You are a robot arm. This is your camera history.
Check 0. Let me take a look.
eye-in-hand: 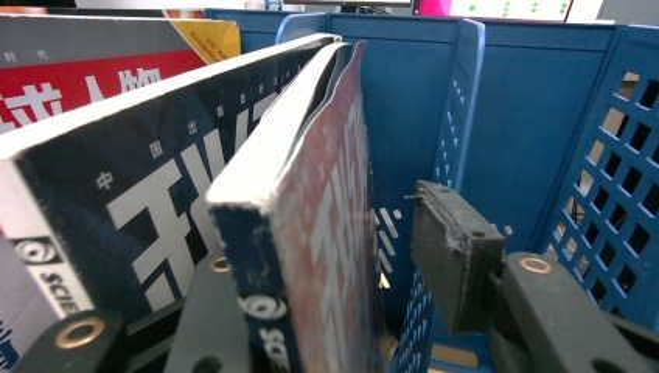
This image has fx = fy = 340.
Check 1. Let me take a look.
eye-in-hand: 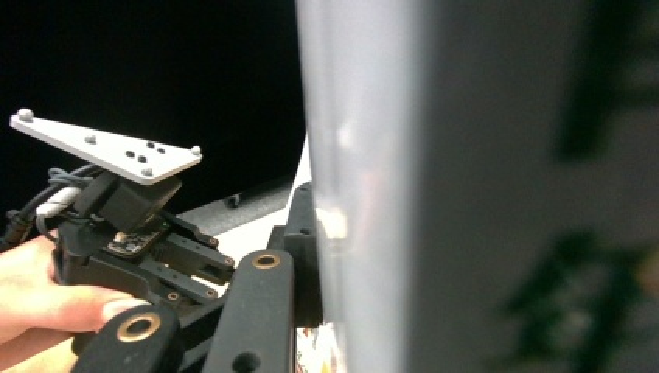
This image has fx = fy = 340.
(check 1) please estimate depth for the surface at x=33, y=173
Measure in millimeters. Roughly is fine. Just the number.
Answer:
979
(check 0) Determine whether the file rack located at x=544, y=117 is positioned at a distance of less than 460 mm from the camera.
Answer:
yes
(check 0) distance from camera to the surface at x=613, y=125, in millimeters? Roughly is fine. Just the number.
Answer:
186
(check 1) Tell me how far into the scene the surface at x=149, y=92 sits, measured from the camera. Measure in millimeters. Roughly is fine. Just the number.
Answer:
1090
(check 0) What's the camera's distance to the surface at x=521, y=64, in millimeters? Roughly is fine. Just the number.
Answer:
197
